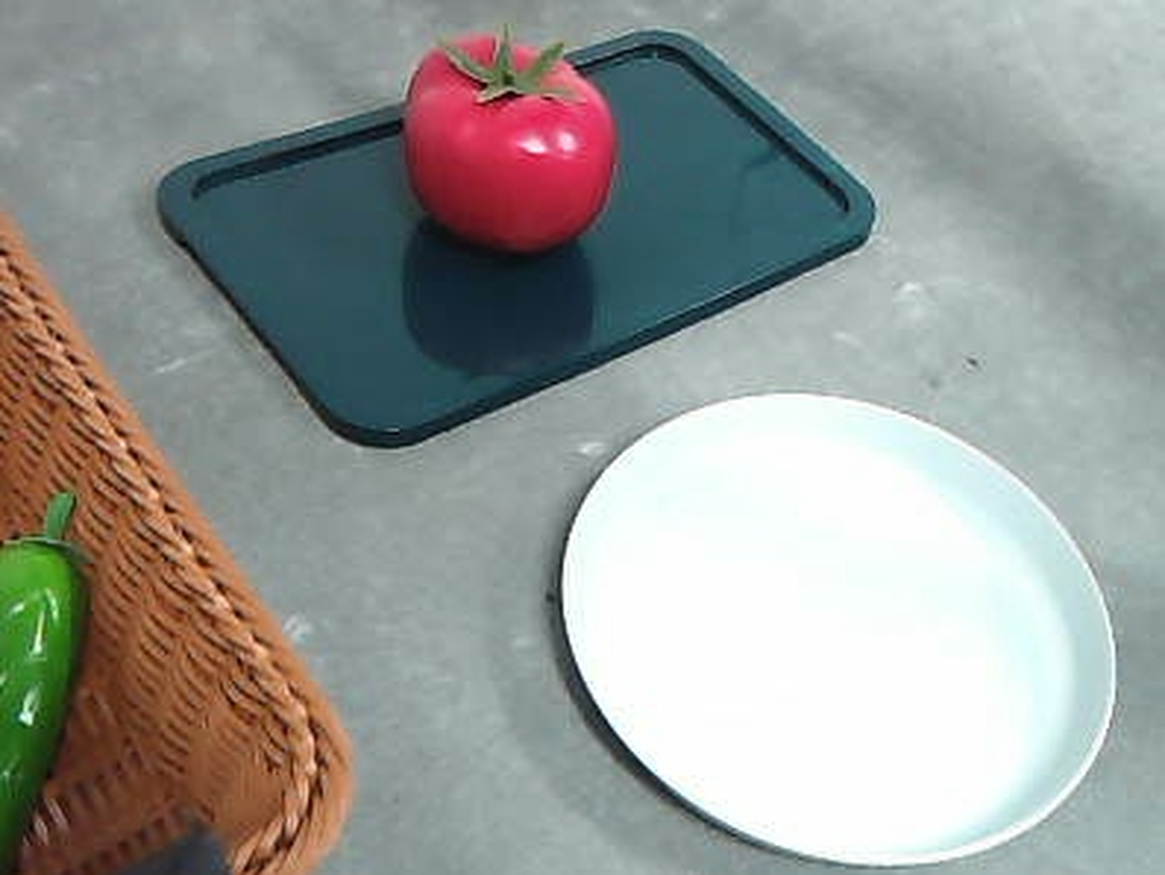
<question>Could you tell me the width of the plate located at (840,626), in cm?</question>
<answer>about 18.8 cm</answer>
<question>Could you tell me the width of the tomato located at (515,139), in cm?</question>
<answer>about 8.0 cm</answer>
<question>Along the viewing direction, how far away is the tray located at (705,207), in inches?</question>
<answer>about 23.0 in</answer>
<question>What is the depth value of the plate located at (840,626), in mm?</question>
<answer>about 455 mm</answer>
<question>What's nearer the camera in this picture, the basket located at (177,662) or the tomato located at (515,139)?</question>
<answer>the basket</answer>
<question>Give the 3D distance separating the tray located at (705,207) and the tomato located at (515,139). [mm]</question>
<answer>about 114 mm</answer>
